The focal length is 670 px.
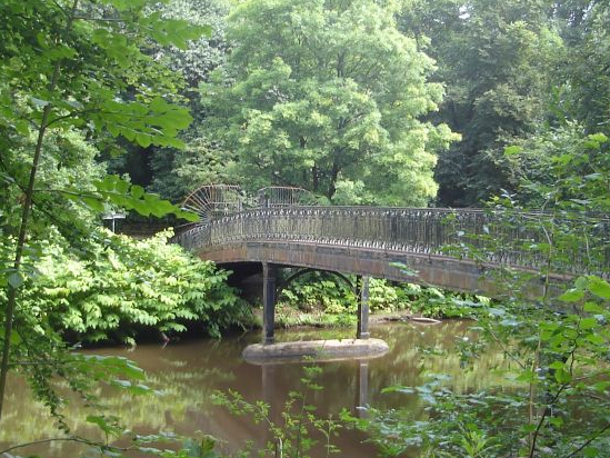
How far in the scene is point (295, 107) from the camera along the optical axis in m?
19.8

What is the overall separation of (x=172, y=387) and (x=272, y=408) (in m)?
2.68

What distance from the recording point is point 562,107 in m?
4.02

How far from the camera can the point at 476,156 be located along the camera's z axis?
91.9ft

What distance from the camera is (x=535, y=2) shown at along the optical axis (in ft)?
90.7

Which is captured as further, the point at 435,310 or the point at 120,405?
the point at 120,405

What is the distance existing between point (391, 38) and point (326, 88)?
9.06ft

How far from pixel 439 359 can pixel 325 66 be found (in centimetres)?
986

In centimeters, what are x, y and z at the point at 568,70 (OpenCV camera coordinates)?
(510, -306, 1286)

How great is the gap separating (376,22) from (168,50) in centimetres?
885

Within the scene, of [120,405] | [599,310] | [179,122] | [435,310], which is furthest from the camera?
[120,405]

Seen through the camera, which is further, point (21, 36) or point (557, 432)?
point (557, 432)

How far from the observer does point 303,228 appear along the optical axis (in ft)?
52.6

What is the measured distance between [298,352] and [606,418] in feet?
46.1

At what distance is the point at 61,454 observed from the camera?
9521mm

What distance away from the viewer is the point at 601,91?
1199 cm

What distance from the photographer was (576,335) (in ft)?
7.82

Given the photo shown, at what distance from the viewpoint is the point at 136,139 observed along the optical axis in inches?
73.6

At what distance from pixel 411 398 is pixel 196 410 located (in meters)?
4.07

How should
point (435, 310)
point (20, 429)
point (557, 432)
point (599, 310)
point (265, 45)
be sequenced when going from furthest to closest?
point (265, 45), point (20, 429), point (435, 310), point (557, 432), point (599, 310)

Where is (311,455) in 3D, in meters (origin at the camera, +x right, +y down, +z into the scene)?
(0.10, 3.30, 9.78)

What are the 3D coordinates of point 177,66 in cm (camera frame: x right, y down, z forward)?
(-516, -658, 2714)

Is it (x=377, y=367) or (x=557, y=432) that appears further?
(x=377, y=367)
